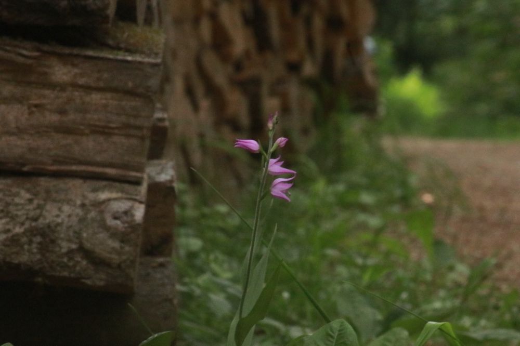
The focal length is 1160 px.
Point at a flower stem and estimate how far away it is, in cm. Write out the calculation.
Location: (255, 224)
Opposite edges: (239, 318), (271, 131)
Size in pixels = sqrt((271 - 239)^2 + (318 - 131)^2) = 190 px
Real size: about 21.0 cm
Distance from the camera = focal length * real size / size in pixels = 1160 * 21.0 / 190 = 128.2 cm
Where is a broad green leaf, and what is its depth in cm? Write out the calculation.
Location: (251, 291)
Opposite edges: (231, 345), (275, 227)
Size in pixels = sqrt((275 - 231)^2 + (345 - 227)^2) = 126 px
Real size: about 14.6 cm
Distance from the camera = focal length * real size / size in pixels = 1160 * 14.6 / 126 = 134.4 cm
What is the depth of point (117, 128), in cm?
152.0
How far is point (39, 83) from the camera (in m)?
1.506
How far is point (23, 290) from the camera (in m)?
1.491
